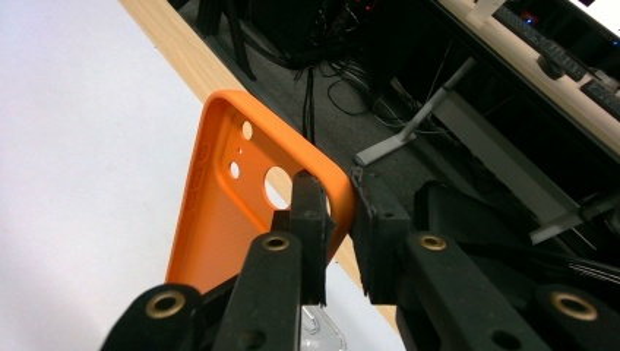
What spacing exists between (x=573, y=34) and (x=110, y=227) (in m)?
1.732

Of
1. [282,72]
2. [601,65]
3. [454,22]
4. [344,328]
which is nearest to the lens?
[344,328]

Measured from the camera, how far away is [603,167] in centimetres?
72.6

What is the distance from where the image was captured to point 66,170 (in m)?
0.313

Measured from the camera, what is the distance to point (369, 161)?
150.5 centimetres

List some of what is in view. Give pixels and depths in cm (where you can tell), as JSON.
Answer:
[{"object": "orange phone case", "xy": [220, 212]}, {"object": "white sheet", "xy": [72, 146], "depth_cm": 32.9}]

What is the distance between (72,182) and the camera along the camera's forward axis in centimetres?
30.9

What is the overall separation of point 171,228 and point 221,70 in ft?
0.996

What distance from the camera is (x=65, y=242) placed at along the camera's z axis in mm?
277

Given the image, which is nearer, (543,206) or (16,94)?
(16,94)

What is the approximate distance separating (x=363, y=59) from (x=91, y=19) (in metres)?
1.792

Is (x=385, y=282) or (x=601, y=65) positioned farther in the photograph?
(x=601, y=65)

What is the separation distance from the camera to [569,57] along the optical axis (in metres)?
1.084

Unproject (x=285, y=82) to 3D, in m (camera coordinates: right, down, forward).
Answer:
(-0.121, -0.475, 1.638)

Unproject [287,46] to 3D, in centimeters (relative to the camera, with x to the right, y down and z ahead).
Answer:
(-11.5, -67.4, 165.9)

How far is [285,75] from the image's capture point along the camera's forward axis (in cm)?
167.5

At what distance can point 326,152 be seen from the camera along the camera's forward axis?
1.465 meters

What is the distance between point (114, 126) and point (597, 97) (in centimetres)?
125.8
